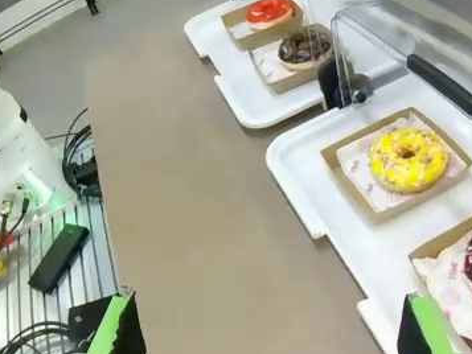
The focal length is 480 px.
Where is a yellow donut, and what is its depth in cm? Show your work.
Position in the image: (409, 159)
Edge pixels: (370, 160), (447, 160)
Span in pixels = 447 - 370 = 77 px
Actual span: about 9.3 cm
Depth = focal length * actual span / span in pixels = 480 * 9.3 / 77 = 58.0 cm
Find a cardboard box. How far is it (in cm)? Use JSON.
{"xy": [376, 215], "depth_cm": 53.1}
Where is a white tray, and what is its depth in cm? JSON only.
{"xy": [373, 251], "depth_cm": 51.2}
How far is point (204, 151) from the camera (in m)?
0.72
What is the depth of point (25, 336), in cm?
72.4
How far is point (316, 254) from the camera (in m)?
0.54
